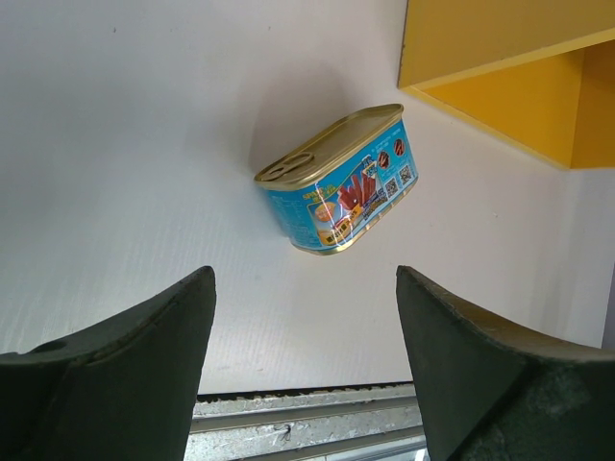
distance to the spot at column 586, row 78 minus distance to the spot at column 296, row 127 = 23.9 cm
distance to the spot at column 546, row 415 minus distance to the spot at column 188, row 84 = -14.3 cm
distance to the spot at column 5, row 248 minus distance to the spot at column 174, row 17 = -3.4 cm
